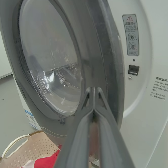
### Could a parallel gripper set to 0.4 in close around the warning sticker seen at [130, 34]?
no

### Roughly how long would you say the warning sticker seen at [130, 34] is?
3.0 in

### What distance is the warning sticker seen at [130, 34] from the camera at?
9.6 in

